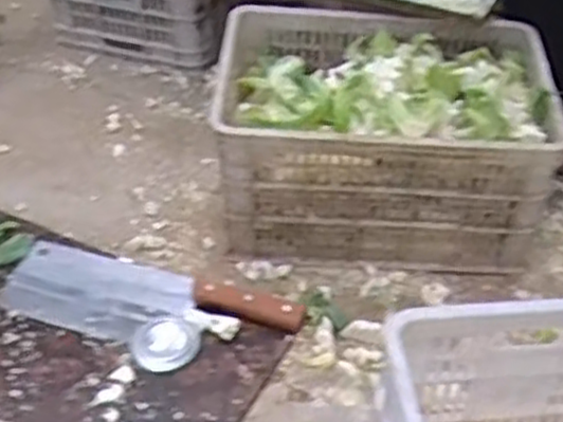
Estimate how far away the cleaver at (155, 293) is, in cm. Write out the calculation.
Endpoints: (18, 264), (297, 331)
Real size ~ 29.6 cm
Size in the image = sqrt((297 - 18)**2 + (331 - 264)**2) = 287 px
Focal length ~ 810 px
Depth = focal length * real size / size in the image = 810 * 29.6 / 287 = 83.5 cm
